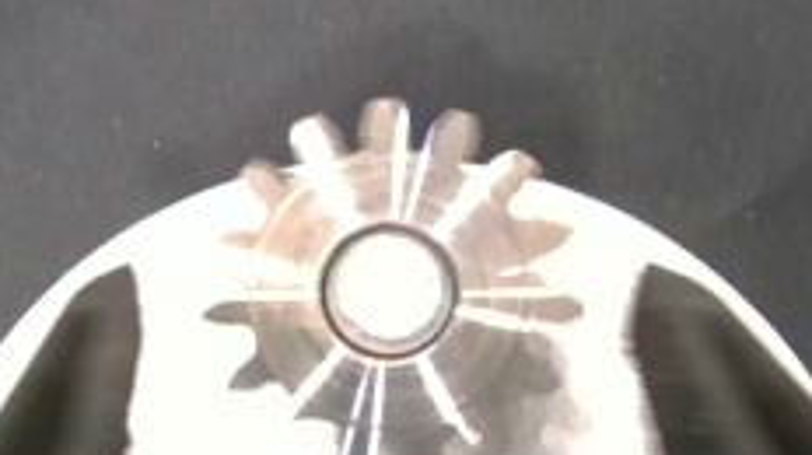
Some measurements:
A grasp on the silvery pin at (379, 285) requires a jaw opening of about 0.014 m.
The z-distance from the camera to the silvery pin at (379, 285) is 0.118 m.
